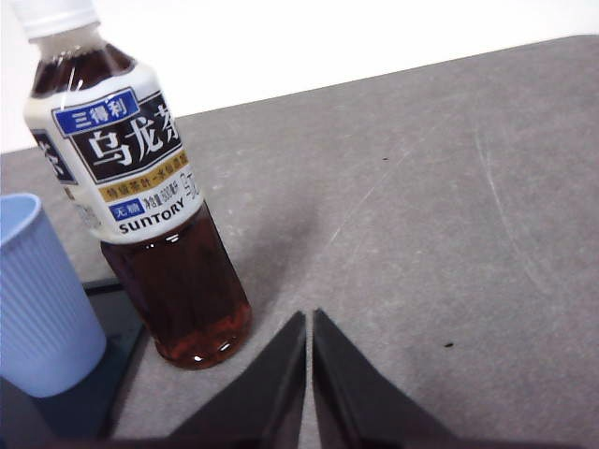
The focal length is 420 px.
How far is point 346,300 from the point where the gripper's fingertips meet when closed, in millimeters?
158

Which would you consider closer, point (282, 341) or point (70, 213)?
point (282, 341)

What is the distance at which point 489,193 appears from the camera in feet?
1.134

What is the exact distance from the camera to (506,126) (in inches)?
17.07

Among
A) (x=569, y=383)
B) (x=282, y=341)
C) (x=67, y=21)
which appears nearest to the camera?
(x=282, y=341)

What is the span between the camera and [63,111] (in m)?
0.170

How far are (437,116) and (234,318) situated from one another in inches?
14.11

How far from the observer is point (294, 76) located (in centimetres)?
66.4

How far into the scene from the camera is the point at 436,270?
0.284 m

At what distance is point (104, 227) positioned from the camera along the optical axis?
0.660 feet

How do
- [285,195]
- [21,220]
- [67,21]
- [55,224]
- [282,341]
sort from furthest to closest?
1. [55,224]
2. [285,195]
3. [21,220]
4. [67,21]
5. [282,341]

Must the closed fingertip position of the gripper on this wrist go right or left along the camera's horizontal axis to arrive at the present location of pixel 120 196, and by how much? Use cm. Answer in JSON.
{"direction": "left", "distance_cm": 8.4}

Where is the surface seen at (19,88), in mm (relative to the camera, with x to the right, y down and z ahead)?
(-450, -211, 660)

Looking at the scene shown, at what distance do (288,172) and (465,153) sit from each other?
178mm

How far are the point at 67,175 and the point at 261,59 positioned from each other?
51.6cm

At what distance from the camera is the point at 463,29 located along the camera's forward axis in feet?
2.073

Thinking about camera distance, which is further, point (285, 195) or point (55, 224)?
point (55, 224)

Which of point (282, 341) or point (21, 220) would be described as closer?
point (282, 341)

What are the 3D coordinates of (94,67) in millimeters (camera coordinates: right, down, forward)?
(-86, -63, 171)

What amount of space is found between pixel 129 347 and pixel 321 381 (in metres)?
0.223

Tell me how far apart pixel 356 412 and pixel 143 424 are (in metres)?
0.204

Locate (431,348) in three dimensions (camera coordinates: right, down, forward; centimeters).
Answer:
(6.9, 7.0, 23.5)

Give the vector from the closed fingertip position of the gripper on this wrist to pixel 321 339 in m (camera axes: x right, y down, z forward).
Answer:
(0.002, -0.002, -0.022)

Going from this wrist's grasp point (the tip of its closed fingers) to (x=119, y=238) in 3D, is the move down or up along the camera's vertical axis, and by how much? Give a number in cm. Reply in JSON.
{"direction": "up", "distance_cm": 2.2}

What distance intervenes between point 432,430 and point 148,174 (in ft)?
0.526

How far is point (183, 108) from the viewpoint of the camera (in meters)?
0.687

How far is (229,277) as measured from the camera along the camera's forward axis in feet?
0.790
